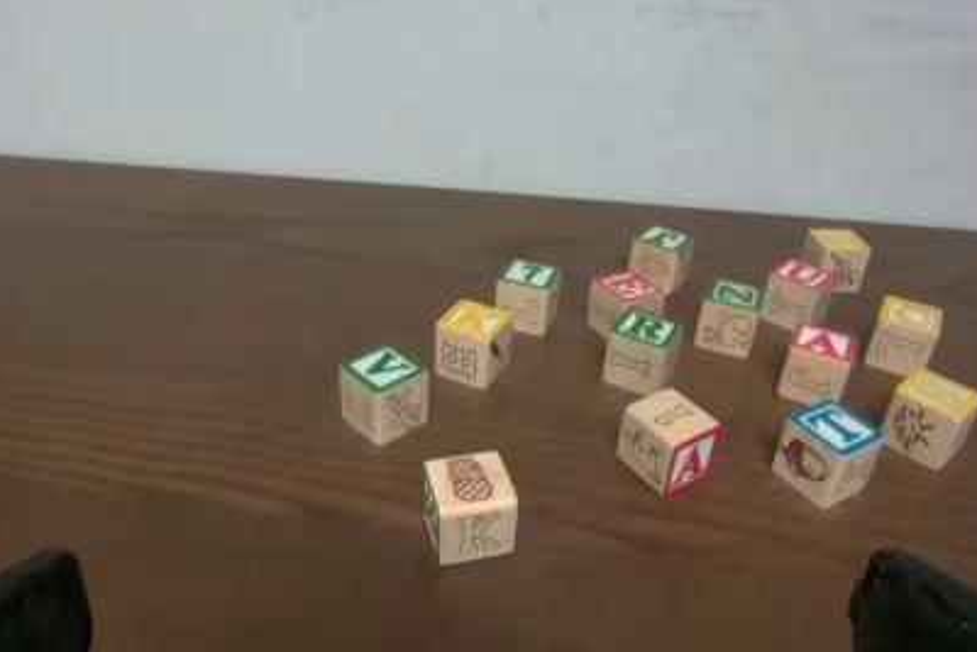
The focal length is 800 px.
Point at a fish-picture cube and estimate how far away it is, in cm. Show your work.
Position in the image: (672, 435)
Opposite edges: (626, 409), (707, 472)
Apparent span = √((707 − 626)² + (472 − 409)²) = 103 px
True span ≈ 4.6 cm
Depth = focal length × true span ÷ apparent span = 800 × 4.6 ÷ 103 = 35.7 cm
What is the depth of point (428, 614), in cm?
28.6
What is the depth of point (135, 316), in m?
0.45
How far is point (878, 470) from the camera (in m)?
0.36
